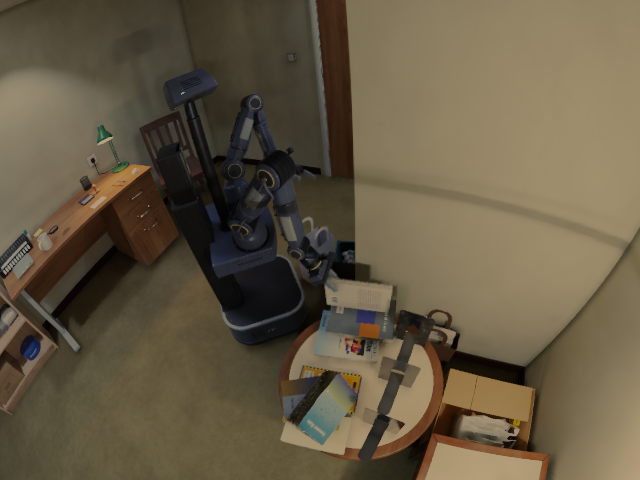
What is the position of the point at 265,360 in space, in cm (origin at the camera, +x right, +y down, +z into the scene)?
(-31.3, 69.2, 161.4)

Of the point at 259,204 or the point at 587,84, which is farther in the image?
the point at 259,204

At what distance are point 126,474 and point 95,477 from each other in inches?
10.05

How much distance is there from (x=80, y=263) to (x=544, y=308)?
325.1 centimetres

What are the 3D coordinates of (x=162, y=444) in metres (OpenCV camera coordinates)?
(-0.867, 1.126, 1.227)

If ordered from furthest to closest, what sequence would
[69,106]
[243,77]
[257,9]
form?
1. [243,77]
2. [257,9]
3. [69,106]

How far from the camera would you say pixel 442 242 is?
1042 millimetres

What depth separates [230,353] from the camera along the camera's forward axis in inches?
65.21

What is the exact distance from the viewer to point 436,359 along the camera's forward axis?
1.066 metres

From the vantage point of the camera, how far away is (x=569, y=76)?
1.612 feet

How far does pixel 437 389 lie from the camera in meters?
0.975

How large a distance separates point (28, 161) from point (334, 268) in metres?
2.389

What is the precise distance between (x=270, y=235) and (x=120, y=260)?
1.950 m

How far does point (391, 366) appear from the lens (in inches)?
36.60

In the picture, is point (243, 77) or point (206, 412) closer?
point (206, 412)

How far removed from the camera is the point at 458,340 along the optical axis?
4.213ft

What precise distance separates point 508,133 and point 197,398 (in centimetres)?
186.7

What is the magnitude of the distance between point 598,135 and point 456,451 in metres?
1.088

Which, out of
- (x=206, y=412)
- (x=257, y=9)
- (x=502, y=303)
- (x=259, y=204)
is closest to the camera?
(x=259, y=204)

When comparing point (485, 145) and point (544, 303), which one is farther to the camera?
point (544, 303)

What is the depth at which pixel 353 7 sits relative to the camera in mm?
631

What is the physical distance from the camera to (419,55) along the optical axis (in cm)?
65.7

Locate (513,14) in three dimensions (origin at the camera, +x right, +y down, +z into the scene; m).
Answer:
(0.463, -0.540, 0.469)
